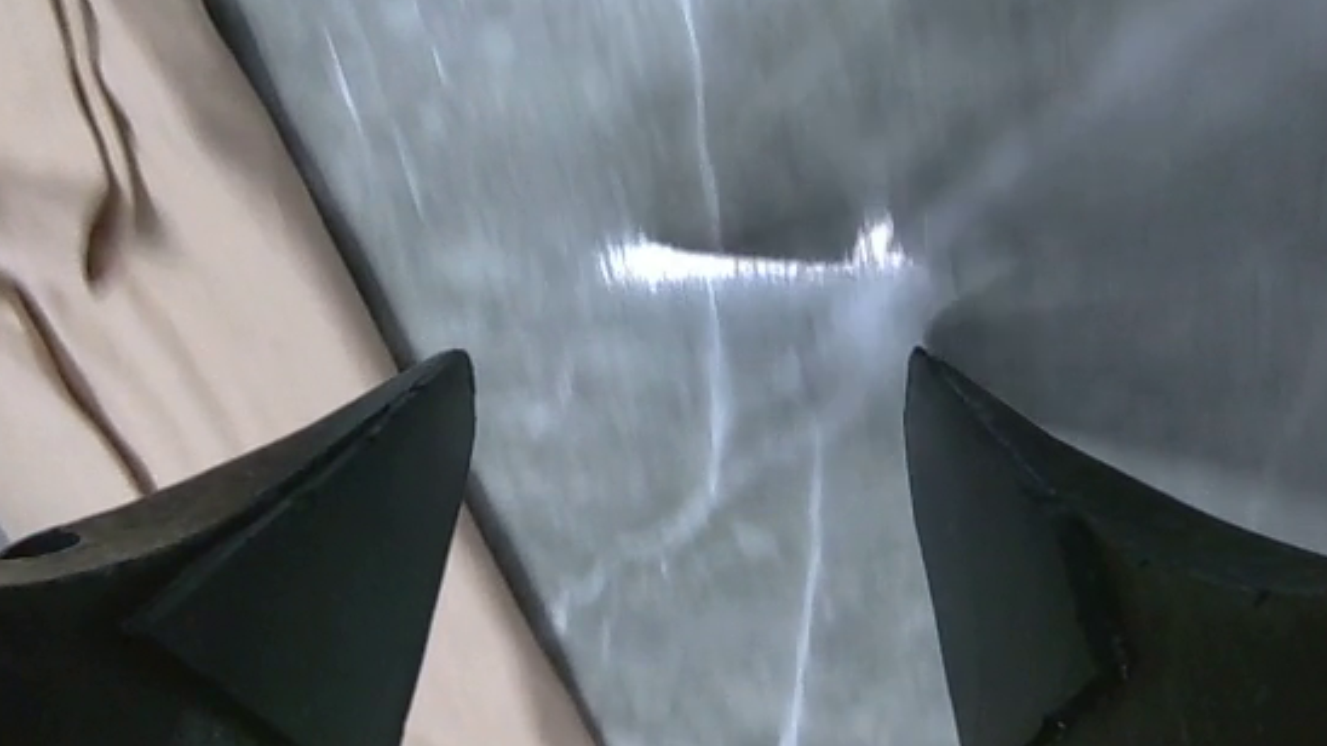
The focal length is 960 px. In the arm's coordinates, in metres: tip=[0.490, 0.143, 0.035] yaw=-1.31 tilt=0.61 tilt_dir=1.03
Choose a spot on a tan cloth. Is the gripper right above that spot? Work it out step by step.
Tan cloth: pixel (144, 308)
Where the gripper would land: (732, 325)
Error right in the picture ≈ -0.165 m
Error up in the picture ≈ -0.034 m
Picture right, in the arm's axes = (cos(yaw), sin(yaw)) = (cos(-1.31), sin(-1.31)) = (0.258, -0.966)
Picture up, in the arm's axes = (-sin(yaw), cos(yaw)) = (0.966, 0.258)
Move = error right * picture right + error up * picture up = -0.165 * (0.258, -0.966) + (-0.034) * (0.966, 0.258) = (-0.075, 0.151) m
New position = tip + move = (0.490, 0.143) + (-0.075, 0.151) = (0.415, 0.294) m
Length of the move = sqrt((-0.075)^2 + 0.151^2) = 0.169 m
Lined up (within 0.02 m)? 0.169 >= 0.02, so no
